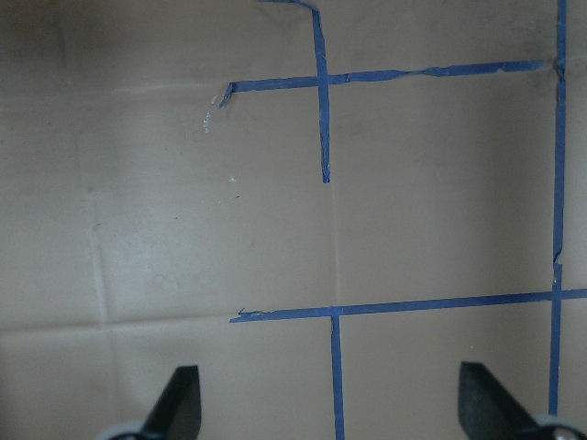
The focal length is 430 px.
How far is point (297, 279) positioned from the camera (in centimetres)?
45.6

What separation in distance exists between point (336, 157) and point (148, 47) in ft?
0.707

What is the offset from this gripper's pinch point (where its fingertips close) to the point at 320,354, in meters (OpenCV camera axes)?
(0.016, 0.090, 0.309)

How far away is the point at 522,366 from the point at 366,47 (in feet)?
1.259

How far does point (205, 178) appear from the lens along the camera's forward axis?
44.0 centimetres

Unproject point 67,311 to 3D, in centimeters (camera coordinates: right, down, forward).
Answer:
(-24.7, 9.9, 46.1)

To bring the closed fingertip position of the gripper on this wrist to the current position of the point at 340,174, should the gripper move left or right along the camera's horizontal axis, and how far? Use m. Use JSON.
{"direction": "right", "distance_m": 0.035}

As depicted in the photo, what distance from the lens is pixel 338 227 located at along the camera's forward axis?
0.448m

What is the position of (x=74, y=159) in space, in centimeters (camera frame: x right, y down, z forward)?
(-22.6, -6.2, 43.6)

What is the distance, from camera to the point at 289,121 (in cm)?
43.1

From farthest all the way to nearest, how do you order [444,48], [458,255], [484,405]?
[458,255] > [444,48] > [484,405]

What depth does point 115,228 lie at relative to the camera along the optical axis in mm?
447

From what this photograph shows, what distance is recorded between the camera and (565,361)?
1.550 feet

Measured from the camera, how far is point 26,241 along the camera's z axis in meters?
0.449

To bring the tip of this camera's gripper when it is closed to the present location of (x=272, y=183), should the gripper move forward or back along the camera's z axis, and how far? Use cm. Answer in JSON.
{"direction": "forward", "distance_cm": 28.0}

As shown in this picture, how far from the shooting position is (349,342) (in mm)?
467

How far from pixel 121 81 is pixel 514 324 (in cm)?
48.6

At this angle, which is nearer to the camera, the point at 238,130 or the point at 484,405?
the point at 484,405

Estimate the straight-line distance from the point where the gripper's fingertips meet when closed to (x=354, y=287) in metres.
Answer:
0.302

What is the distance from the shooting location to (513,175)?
440 millimetres

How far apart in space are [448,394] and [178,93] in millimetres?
437

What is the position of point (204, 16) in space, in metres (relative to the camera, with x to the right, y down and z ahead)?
(-0.088, -0.199, 0.415)

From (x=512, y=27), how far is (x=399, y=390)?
1.303ft

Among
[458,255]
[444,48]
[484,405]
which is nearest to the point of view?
[484,405]

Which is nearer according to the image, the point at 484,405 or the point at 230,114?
the point at 484,405

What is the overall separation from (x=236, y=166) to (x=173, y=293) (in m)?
0.153
